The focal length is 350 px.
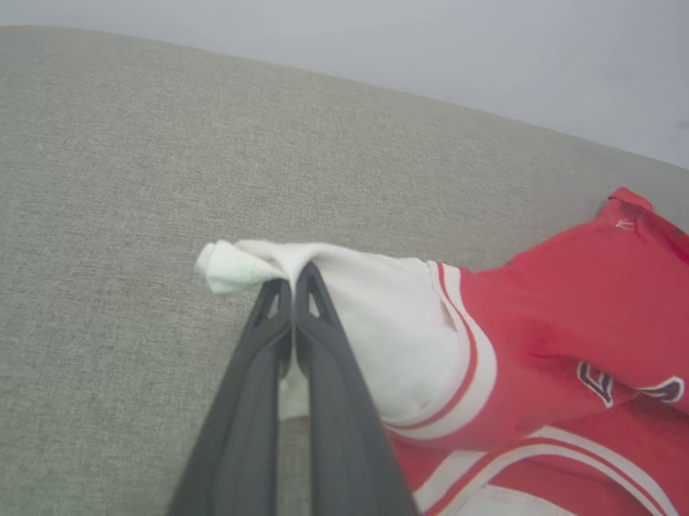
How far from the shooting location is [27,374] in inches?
5.41

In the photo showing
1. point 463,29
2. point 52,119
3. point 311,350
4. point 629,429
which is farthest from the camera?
point 463,29

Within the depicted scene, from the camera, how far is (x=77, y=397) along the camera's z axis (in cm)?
13.9

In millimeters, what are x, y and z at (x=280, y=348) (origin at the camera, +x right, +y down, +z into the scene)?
(-14, 19, 75)

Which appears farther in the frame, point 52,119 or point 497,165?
point 497,165

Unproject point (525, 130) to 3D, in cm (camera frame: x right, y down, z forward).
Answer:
(21.9, -15.7, 44.7)

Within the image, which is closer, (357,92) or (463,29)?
(357,92)

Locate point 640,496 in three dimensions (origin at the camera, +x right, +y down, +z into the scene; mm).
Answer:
(141, 114, 177)

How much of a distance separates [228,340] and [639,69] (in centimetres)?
81.2

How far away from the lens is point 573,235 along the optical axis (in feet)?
0.979

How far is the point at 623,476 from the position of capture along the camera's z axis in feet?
0.593

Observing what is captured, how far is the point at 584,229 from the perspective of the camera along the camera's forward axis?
30.7 cm

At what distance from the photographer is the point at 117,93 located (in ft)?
0.895

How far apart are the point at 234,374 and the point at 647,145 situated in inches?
37.53

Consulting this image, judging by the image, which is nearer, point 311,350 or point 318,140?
point 311,350

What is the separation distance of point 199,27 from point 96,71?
0.295m

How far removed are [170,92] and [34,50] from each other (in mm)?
160

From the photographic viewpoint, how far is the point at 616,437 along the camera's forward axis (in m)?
0.194

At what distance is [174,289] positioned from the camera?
177mm

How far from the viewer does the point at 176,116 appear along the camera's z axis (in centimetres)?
27.0

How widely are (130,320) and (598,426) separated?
24.4 centimetres

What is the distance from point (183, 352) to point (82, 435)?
0.165 ft

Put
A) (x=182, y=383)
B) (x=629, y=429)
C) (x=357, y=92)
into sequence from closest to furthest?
1. (x=182, y=383)
2. (x=629, y=429)
3. (x=357, y=92)
